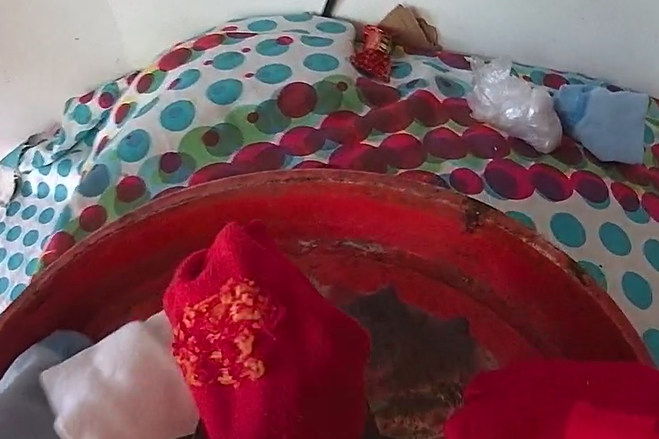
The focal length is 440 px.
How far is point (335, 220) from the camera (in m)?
0.214
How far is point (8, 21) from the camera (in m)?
0.368
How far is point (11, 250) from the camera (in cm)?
45.3
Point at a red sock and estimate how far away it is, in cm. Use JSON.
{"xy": [272, 360], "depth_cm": 9.3}
